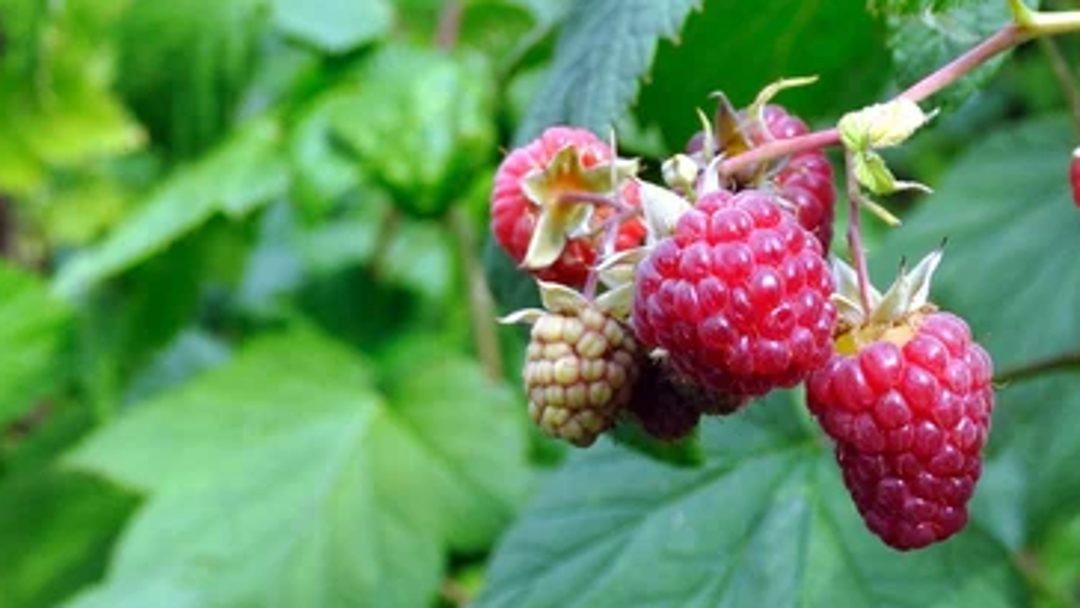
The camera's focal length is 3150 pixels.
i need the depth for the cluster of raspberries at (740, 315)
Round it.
0.29 m
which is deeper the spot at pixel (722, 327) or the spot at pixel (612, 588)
The spot at pixel (612, 588)
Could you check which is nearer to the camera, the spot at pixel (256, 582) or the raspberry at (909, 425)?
The raspberry at (909, 425)
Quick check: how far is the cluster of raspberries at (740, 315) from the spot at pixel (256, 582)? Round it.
0.22 m
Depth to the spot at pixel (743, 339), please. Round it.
0.29 m
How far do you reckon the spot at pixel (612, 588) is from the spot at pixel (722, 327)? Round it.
0.12 m
